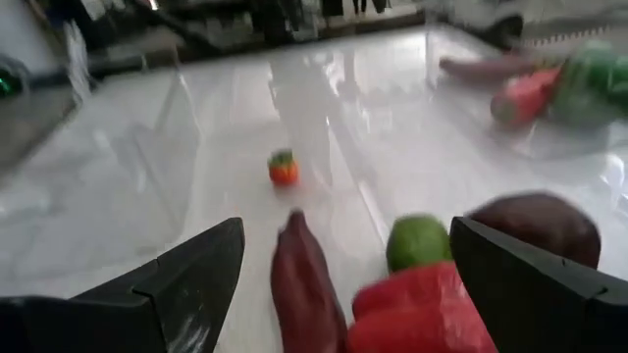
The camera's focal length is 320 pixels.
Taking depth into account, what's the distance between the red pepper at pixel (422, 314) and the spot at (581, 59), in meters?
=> Looks like 0.308m.
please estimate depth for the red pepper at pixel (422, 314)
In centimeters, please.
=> About 15.5cm from the camera.
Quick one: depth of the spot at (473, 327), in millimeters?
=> The spot at (473, 327) sits about 142mm away.
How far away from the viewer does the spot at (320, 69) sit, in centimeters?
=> Maybe 57.2cm.
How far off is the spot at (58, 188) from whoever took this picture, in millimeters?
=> It's roughly 377mm from the lens.
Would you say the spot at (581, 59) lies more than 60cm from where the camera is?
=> nope
